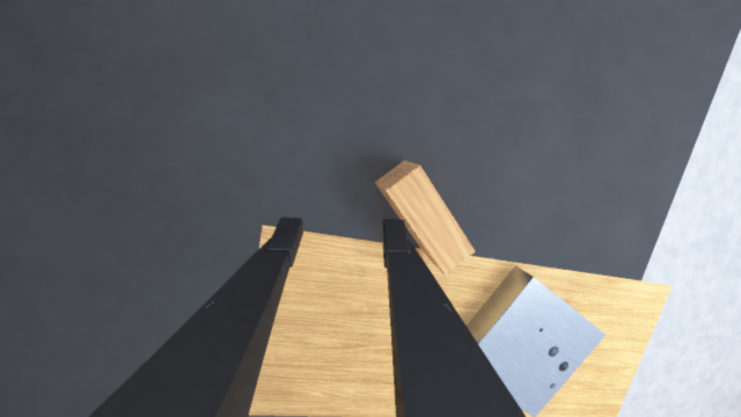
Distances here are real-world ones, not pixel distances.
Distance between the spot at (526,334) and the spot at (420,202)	0.23 m
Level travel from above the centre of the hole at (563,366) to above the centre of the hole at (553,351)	0.03 m
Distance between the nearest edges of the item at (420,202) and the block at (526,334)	0.10 m
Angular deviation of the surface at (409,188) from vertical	90 degrees
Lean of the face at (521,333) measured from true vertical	90 degrees
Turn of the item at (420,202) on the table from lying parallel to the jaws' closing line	54 degrees
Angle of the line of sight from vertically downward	17 degrees
